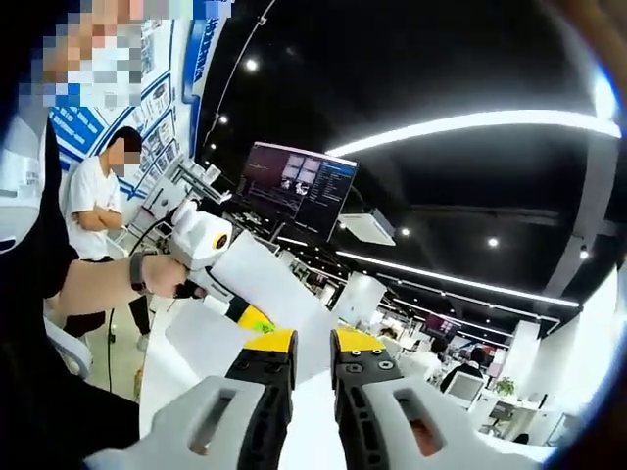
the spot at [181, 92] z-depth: 160 centimetres.
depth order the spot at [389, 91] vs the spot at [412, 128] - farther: The spot at [389, 91].
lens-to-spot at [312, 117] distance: 259 centimetres.
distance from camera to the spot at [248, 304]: 24 centimetres.
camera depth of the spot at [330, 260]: 560 centimetres.
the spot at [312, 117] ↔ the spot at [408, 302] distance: 556 centimetres.
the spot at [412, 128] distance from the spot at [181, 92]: 254 centimetres.
